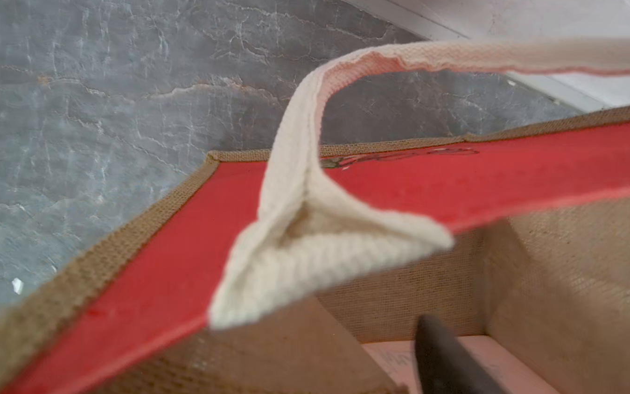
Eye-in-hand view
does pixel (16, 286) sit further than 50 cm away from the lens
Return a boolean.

false

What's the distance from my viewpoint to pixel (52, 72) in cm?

around 24.7 cm

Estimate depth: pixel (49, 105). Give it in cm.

around 24.8 cm

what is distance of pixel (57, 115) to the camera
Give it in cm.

around 24.9 cm

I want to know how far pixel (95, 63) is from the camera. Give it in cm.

around 25.3 cm

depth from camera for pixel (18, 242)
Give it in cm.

around 24.7 cm

